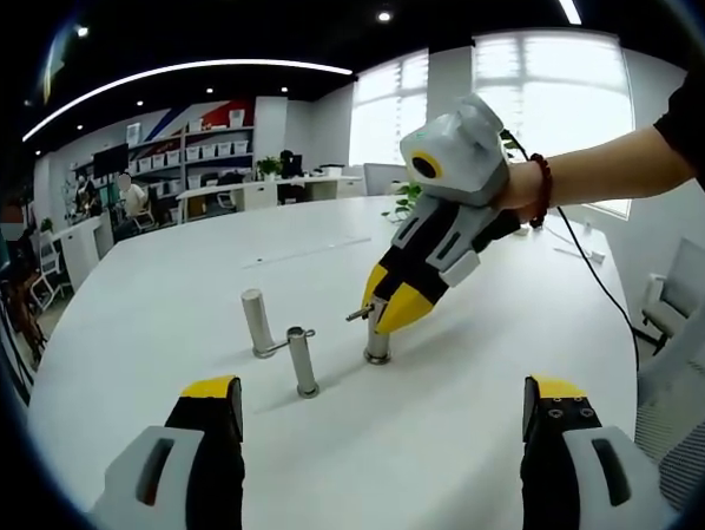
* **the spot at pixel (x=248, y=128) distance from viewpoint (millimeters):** 4270
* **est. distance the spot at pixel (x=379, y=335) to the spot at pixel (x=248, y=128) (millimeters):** 5448
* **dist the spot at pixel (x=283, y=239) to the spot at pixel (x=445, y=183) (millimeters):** 464
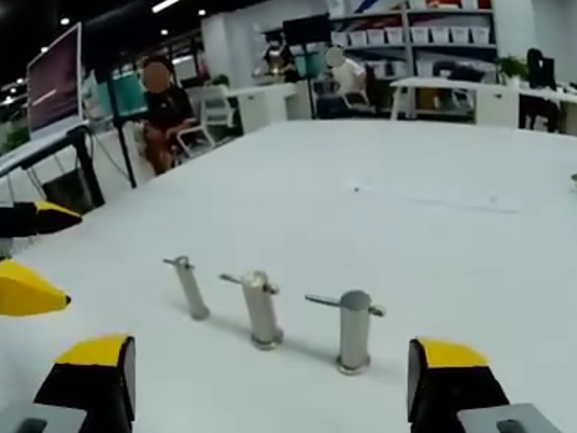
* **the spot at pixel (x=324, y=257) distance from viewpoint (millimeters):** 336
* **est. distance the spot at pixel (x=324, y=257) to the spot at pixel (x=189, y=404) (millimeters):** 207
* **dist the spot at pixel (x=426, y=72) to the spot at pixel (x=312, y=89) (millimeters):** 2082
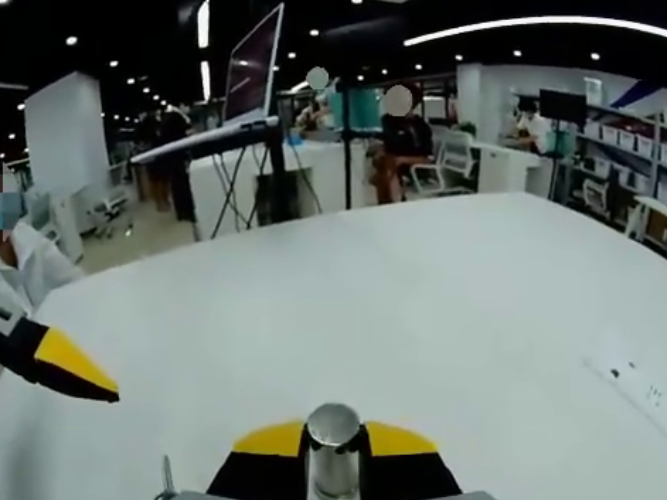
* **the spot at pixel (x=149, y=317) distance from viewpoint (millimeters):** 262
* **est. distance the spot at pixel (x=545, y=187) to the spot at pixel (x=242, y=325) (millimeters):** 3891
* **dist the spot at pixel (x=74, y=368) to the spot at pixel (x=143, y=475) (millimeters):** 86
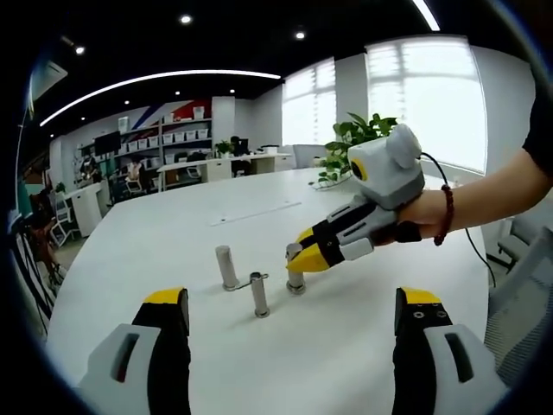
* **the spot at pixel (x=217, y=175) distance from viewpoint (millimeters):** 2745
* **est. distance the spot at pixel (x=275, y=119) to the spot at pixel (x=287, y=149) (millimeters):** 1172
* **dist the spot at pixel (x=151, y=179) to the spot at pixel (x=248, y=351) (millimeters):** 5158
